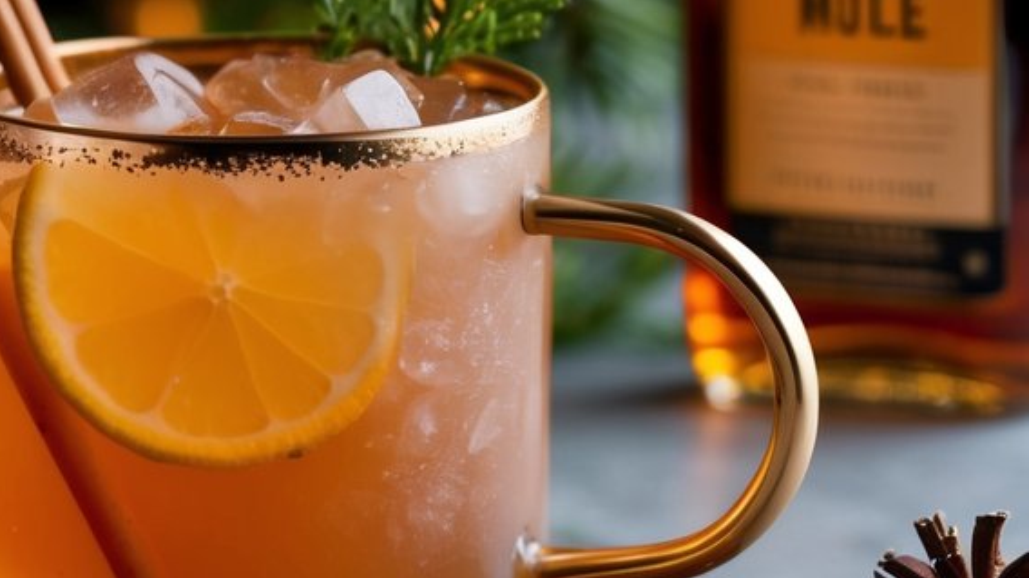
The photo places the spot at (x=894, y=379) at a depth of 90.3 cm.
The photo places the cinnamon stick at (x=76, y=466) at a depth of 64.1 cm.
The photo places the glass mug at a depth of 62.9 cm.
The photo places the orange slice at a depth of 62.9 cm.
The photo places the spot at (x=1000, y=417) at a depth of 89.0 cm.
